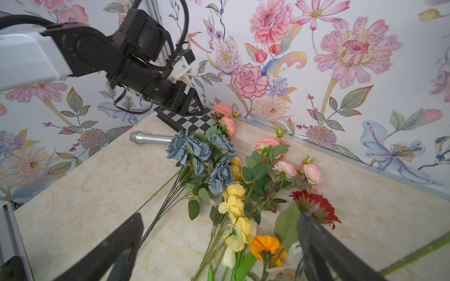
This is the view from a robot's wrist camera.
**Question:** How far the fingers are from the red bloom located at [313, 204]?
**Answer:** 35.6 cm.

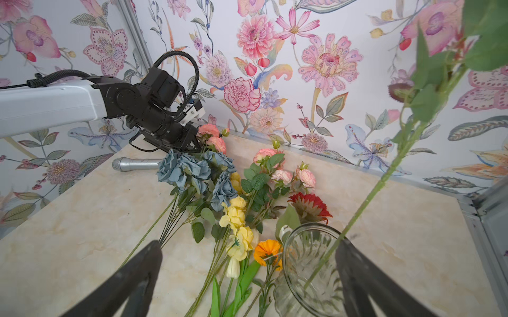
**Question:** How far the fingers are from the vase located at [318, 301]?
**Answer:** 18.5 cm.

